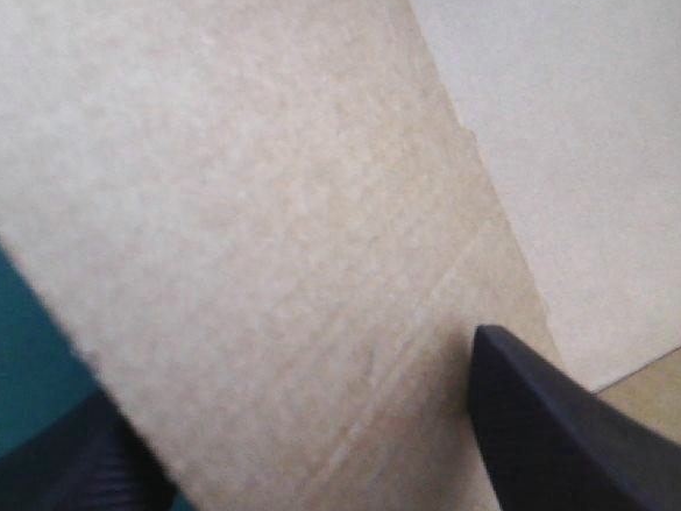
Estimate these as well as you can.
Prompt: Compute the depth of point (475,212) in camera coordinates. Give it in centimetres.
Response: The depth is 15.5 cm.

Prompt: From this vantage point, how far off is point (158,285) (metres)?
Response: Its depth is about 0.075 m.

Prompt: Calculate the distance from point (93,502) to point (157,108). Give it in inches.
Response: 2.0 in

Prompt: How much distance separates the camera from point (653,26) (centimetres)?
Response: It's roughly 19.0 cm from the lens.

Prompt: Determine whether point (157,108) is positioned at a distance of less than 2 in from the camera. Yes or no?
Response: no

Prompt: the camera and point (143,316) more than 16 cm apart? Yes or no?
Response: no

